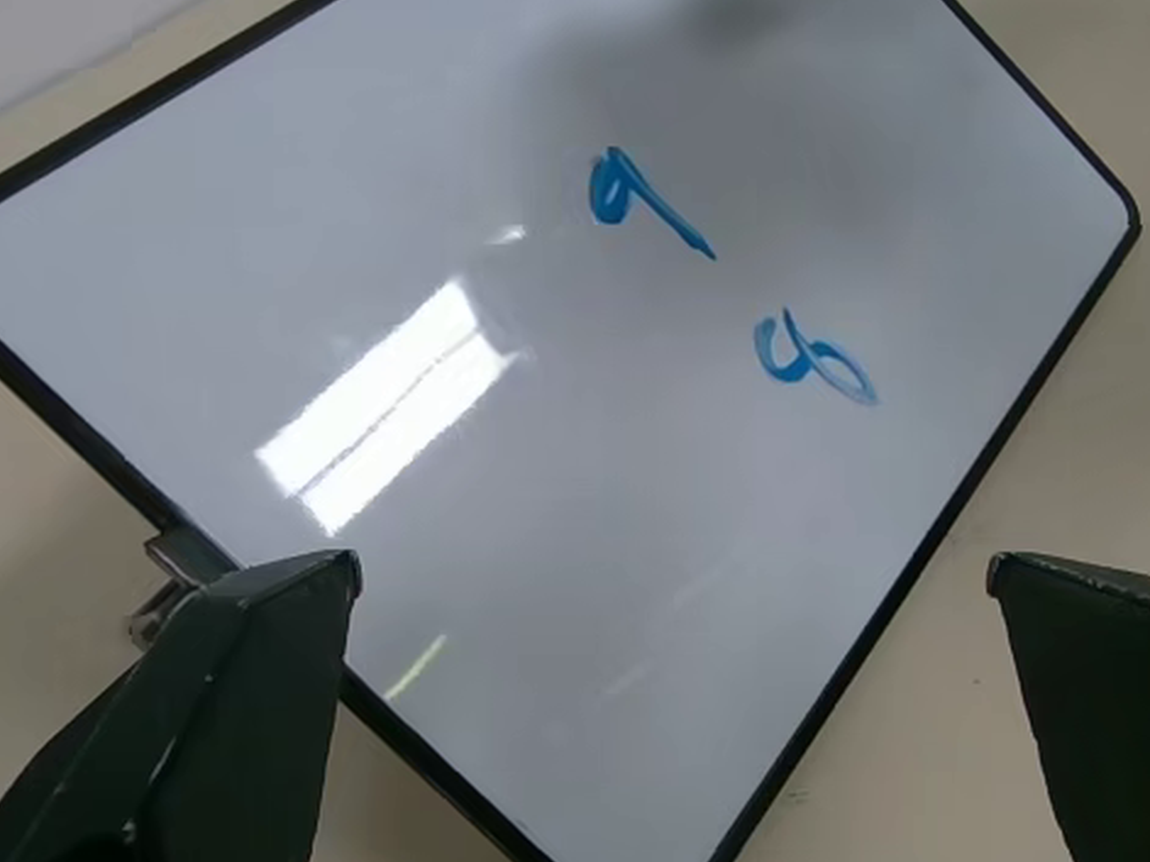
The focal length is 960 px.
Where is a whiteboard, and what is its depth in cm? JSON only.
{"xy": [614, 277], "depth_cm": 21.1}
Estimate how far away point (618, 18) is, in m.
0.229
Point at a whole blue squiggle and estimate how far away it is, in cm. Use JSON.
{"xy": [814, 352], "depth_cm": 22.5}
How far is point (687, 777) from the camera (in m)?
0.189
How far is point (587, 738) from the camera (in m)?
0.184
